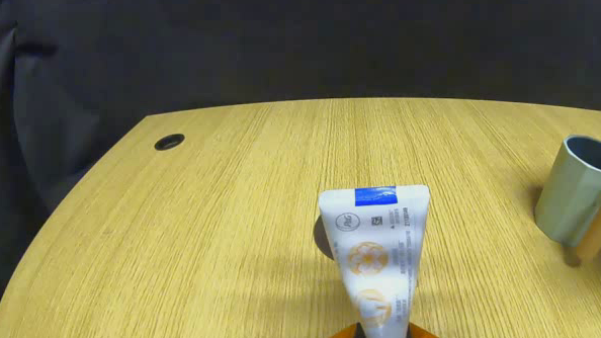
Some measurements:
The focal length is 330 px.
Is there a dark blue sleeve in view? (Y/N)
N

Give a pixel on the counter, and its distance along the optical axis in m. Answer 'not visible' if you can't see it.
(190, 251), 0.377 m

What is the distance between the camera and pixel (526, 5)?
Estimated at 0.500 m.

